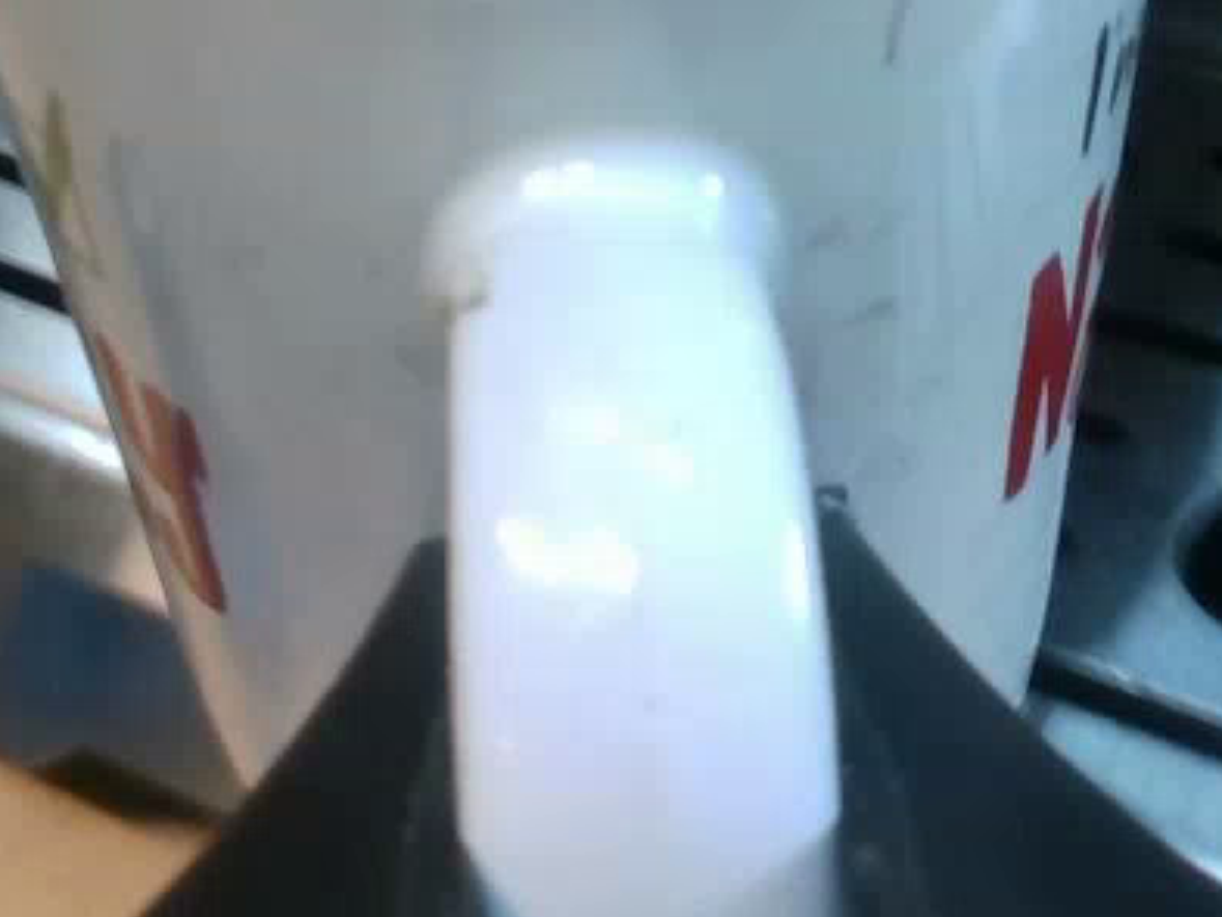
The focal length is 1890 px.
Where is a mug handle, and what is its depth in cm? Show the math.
Position in the image: (642, 654)
Opposite edges: (452, 552), (812, 532)
Span in the image = √((812 − 452)² + (552 − 532)²) = 361 px
Actual span ≈ 1.6 cm
Distance = focal length × actual span ÷ span in the image = 1890 × 1.6 ÷ 361 = 8.4 cm
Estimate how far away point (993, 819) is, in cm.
7.4
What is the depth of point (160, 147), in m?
0.106
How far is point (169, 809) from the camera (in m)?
0.236
